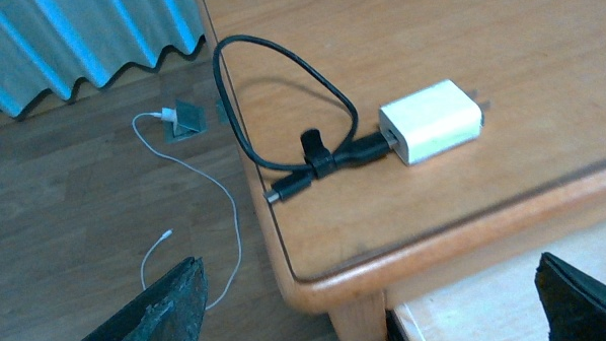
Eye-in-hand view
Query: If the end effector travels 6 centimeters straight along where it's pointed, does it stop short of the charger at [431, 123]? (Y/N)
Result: Y
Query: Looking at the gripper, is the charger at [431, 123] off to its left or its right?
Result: Right
